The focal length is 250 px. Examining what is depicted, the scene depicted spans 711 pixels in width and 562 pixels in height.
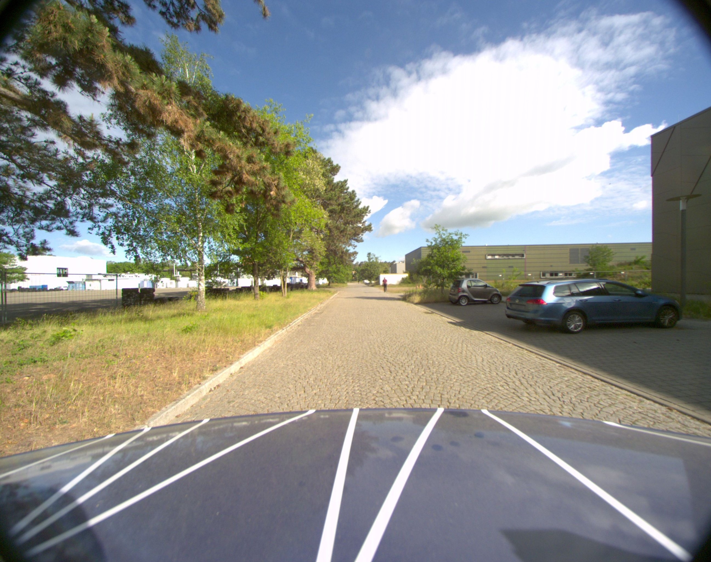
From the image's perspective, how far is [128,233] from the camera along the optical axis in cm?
911

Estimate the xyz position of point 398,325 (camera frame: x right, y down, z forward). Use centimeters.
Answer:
(153, 152, 925)

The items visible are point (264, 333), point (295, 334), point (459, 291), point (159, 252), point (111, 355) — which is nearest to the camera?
point (111, 355)

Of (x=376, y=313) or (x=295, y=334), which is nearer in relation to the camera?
(x=295, y=334)

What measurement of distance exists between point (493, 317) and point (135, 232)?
1417cm

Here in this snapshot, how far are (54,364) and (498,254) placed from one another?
3136 inches

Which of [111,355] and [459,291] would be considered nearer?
[111,355]

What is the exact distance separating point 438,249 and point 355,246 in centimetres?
1401

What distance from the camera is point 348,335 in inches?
297

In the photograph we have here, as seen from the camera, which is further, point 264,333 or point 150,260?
point 150,260

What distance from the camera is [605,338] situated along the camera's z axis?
266 inches

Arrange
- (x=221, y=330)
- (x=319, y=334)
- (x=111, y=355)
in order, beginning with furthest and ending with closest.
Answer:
(x=319, y=334) → (x=221, y=330) → (x=111, y=355)

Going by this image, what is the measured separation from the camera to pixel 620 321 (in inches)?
266

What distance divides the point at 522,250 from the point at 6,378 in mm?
83916

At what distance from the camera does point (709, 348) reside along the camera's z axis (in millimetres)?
5502

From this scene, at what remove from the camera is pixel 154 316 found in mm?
9699

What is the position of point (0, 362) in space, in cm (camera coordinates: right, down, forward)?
(-611, 134, 428)

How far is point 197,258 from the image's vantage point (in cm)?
1086

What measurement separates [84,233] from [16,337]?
377cm

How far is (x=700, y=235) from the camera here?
13581mm

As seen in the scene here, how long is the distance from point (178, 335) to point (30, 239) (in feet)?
19.9

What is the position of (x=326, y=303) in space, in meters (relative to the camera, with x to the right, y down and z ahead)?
(-2.25, 1.45, 18.61)

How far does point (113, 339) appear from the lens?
19.7 ft
